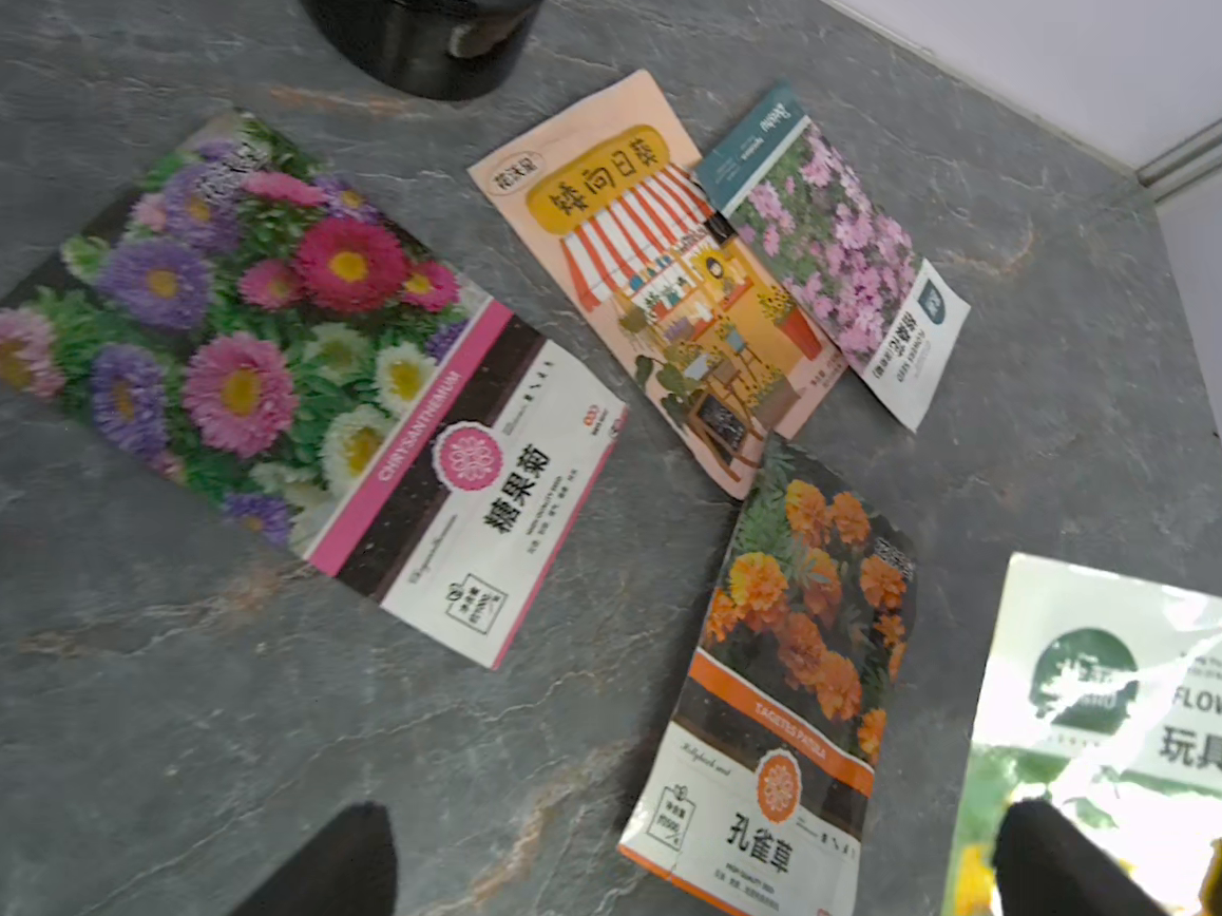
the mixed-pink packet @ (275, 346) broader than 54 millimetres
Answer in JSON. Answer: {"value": true}
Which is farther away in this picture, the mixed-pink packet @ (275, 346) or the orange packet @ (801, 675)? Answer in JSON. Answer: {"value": "orange packet"}
